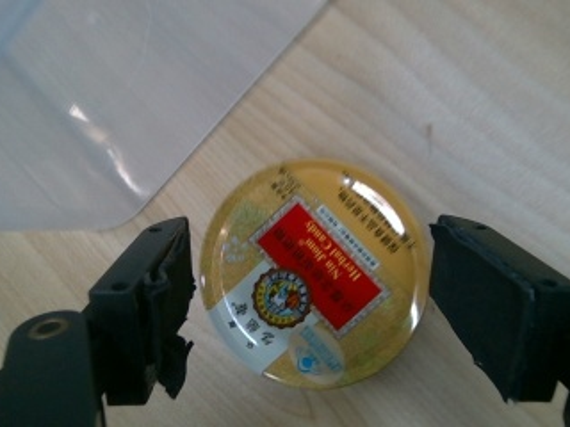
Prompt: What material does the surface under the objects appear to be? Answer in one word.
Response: Wood

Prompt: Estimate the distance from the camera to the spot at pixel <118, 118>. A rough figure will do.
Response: The spot at pixel <118, 118> sits about 0.16 metres away.

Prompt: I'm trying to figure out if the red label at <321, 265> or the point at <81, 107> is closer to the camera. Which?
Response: Should be the red label.

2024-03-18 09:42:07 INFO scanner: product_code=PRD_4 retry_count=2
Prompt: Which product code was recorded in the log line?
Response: The recorded product code was PRD_4.

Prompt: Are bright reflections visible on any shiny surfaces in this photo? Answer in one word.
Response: Yes

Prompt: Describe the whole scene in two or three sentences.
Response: A round gold tin with a red label reading "Nin Jiom Herbal Candy" sits on a light wooden surface between two black gripper fingers. A translucent plastic item with a rounded corner is at the upper left.

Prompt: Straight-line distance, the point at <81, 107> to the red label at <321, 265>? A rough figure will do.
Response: About 0.12 metres apart.

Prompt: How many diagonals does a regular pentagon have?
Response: Five diagonals

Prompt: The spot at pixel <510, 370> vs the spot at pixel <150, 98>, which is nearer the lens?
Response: The spot at pixel <510, 370> is in front.

